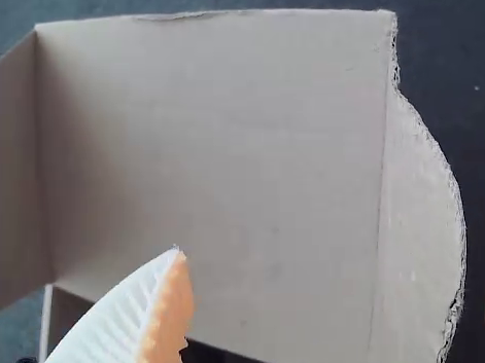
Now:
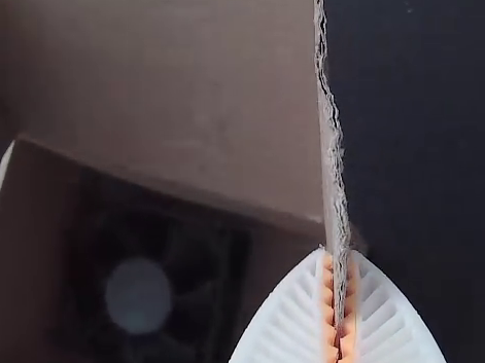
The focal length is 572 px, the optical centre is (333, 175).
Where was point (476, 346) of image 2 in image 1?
out of view
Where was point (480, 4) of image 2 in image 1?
out of view
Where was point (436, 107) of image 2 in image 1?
out of view
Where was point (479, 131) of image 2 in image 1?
out of view
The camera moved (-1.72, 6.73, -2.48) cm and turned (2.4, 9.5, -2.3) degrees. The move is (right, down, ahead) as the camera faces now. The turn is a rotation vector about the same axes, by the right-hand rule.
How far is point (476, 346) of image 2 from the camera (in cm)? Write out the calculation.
Match in image 1: out of view, so can't triangulate
Estimated depth ≈ 27.0 cm
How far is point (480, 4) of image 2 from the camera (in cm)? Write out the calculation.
Match in image 1: out of view, so can't triangulate
Estimated depth ≈ 32.1 cm
